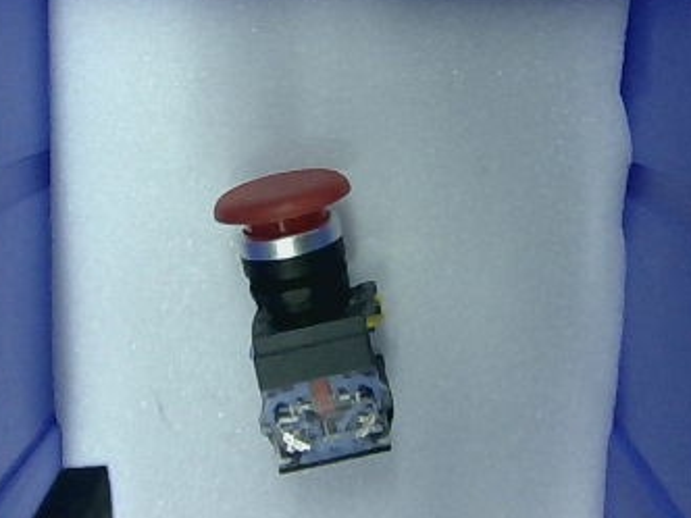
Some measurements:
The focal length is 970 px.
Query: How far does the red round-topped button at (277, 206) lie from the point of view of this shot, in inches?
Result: Looks like 10.2 inches.
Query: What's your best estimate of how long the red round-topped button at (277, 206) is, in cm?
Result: 3.7 centimeters, roughly.
